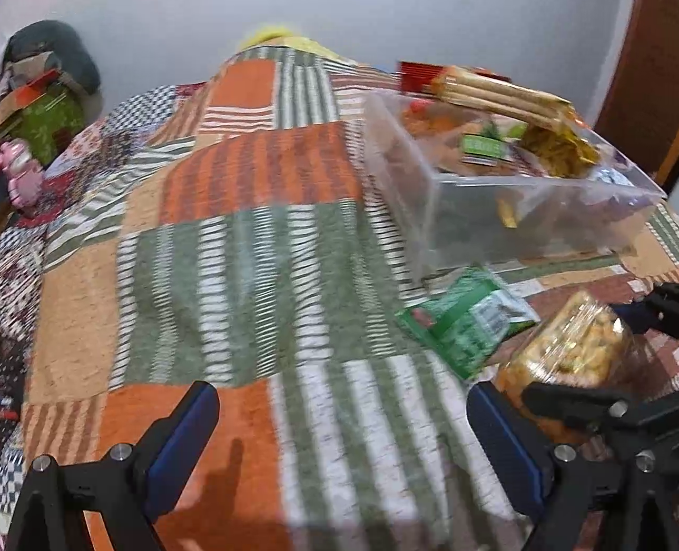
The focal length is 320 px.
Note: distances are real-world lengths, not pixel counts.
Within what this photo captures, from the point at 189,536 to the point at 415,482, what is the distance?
0.359 ft

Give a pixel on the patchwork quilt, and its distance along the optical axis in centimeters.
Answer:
[238, 250], 21.3 centimeters

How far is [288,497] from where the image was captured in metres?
0.12

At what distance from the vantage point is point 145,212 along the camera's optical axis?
0.22 meters

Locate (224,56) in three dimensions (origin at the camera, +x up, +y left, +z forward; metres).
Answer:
(1.007, 0.521, 1.159)

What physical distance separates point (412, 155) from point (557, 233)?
123mm

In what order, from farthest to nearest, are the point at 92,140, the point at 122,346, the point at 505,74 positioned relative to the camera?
1. the point at 505,74
2. the point at 92,140
3. the point at 122,346

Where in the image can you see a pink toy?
(20, 171)

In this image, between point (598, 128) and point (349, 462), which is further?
point (598, 128)

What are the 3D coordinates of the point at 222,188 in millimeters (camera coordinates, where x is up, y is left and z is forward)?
(69, 91, 235)

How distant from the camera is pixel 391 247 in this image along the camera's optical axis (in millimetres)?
225

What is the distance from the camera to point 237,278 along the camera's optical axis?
0.20m

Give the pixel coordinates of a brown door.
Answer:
[659, 76]

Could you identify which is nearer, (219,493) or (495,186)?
(219,493)

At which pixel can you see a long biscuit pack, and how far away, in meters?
[497,94], 0.155 meters

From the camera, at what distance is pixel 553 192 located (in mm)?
159

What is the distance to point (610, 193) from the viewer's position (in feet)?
0.53

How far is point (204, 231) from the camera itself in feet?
0.71

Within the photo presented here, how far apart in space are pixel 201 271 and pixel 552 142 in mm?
248

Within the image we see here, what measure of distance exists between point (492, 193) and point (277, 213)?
0.14 meters

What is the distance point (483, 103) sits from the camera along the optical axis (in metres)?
0.16
